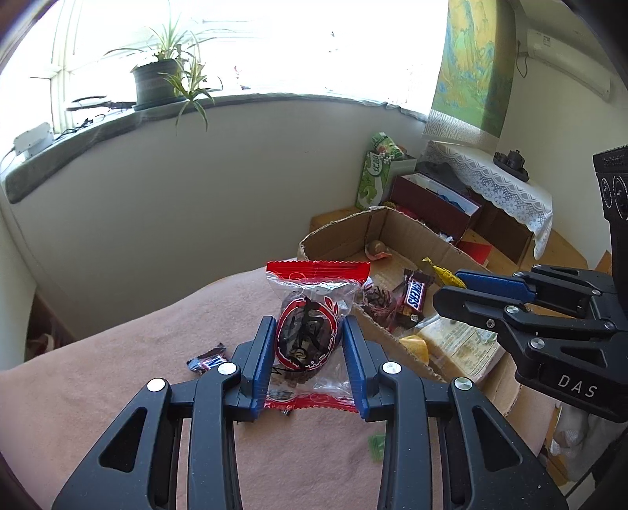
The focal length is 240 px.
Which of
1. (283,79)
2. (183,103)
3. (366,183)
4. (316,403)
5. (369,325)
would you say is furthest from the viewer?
(283,79)

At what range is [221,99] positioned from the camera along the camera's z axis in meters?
0.448

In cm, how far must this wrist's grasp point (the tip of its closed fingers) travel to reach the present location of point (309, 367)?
3.2

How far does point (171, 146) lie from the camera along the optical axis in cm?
44.4

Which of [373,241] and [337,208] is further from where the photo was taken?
[337,208]

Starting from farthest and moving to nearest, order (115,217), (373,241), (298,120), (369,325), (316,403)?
(298,120) > (115,217) > (373,241) > (369,325) > (316,403)

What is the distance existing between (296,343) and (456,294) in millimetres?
88

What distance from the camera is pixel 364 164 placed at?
0.850 metres

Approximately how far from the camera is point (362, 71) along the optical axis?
1.331 m

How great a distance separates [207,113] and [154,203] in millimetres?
252

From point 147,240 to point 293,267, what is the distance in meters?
0.588

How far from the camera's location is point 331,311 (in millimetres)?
109

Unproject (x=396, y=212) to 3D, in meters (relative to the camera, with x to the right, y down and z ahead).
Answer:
(0.120, -0.068, 0.319)

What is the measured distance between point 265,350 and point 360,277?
0.205 feet

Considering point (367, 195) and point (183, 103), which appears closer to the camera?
point (183, 103)

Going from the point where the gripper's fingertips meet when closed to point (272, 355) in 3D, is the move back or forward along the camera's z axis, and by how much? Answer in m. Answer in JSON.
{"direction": "back", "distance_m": 0.030}

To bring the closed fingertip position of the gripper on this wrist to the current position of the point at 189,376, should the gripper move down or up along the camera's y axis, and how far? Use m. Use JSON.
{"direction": "down", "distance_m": 0.074}

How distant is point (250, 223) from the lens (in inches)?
28.35

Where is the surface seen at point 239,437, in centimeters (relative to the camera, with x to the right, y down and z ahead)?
(-5.8, 14.6, 15.4)

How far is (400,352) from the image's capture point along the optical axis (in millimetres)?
165

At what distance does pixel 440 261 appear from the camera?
29.0 cm

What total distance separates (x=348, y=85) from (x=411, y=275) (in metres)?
1.667

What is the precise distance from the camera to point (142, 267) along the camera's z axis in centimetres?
56.3

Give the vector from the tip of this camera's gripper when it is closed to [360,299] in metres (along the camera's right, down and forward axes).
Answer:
(0.049, 0.002, 0.096)

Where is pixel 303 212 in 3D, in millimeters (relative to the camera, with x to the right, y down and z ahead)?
(-23, -167, 827)

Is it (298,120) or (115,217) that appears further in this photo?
(298,120)

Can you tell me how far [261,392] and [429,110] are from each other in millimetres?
1154
